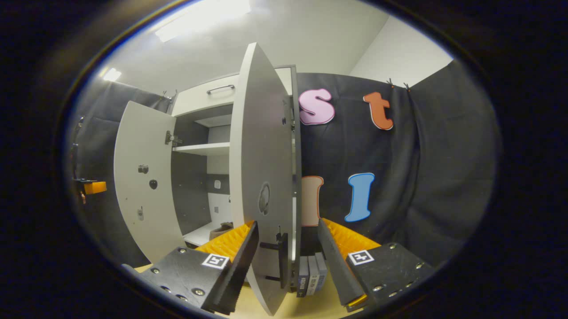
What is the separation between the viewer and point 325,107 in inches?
26.62

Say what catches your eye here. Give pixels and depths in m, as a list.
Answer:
- cabinet (202,133): 0.653 m

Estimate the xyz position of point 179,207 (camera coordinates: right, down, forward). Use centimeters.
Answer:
(-45.8, 22.1, 46.9)

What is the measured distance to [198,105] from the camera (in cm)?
41.9

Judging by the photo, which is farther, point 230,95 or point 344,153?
point 344,153

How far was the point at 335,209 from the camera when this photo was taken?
67.3 cm

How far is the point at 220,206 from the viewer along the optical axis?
69.7 centimetres

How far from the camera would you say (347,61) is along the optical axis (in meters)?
1.442

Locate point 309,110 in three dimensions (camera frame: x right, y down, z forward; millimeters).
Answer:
(128, -305, 683)

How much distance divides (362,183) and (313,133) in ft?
1.288

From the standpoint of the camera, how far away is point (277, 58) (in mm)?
1469

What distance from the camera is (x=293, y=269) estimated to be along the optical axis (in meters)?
0.360

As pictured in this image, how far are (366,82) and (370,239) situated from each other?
3.723ft

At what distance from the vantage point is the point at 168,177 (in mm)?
420

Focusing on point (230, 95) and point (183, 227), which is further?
point (183, 227)

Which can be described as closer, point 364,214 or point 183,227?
point 183,227

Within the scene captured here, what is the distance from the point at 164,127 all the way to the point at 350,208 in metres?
0.962

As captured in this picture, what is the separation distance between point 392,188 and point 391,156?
0.677ft
